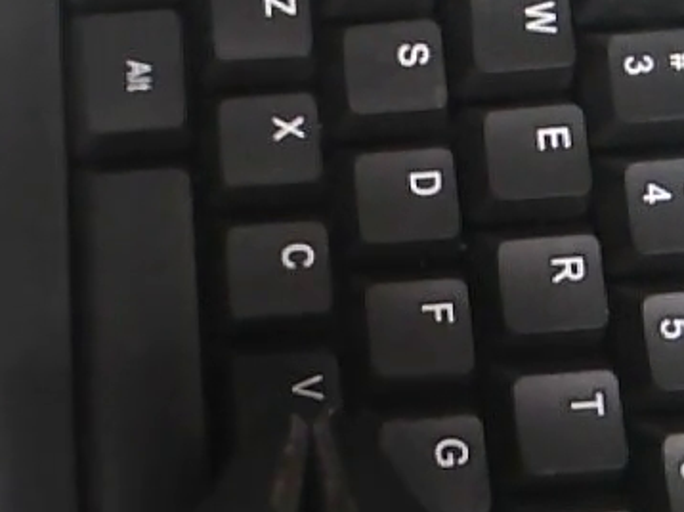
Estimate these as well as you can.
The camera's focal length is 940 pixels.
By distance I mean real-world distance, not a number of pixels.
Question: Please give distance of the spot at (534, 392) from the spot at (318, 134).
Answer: 0.047 metres.

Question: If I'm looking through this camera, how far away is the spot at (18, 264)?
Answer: 0.136 metres.

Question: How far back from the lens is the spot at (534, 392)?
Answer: 0.131 metres.

